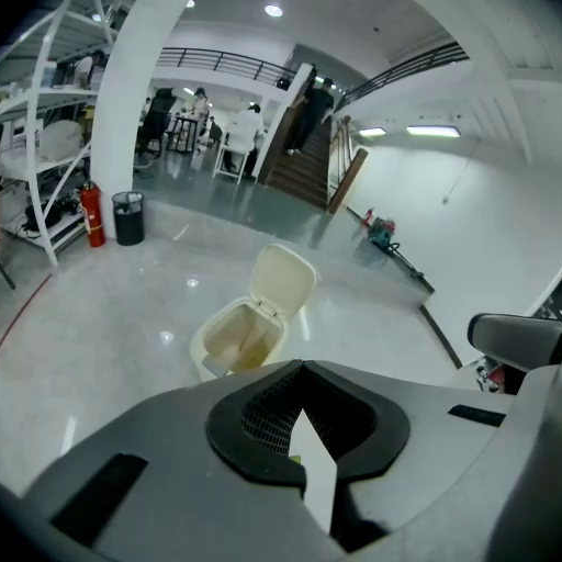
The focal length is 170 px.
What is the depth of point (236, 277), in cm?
114.6
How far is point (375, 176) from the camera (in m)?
3.683
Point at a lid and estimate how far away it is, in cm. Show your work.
Pixel: (283, 280)
Endpoints: (256, 264), (308, 297)
Size in pixels = √((308 − 256)² + (297 − 264)²) = 62 px
True size ≈ 18.1 cm
Depth = focal length × true size ÷ size in pixels = 170 × 18.1 ÷ 62 = 49.6 cm
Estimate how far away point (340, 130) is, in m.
3.390
